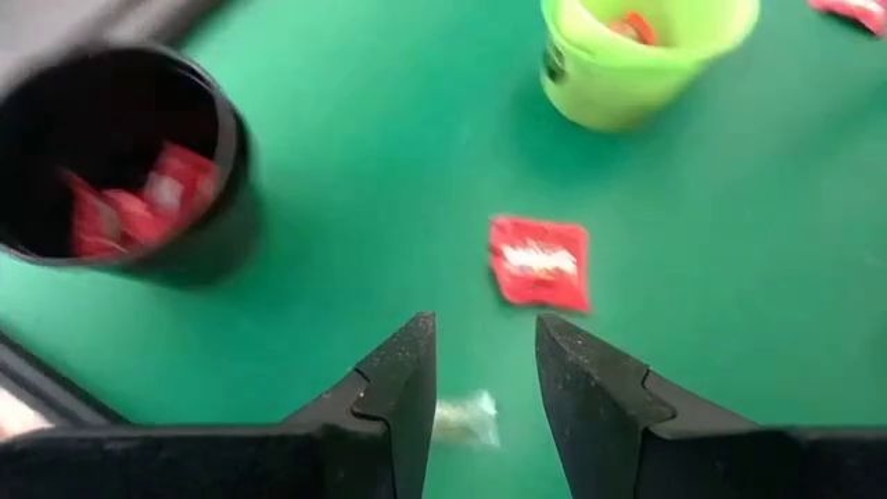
To grasp the red packet at pixel <537, 248>, the gripper must open about 0.08 meters.
The distance from the camera to the red packet at pixel <537, 248> is 0.36 meters.
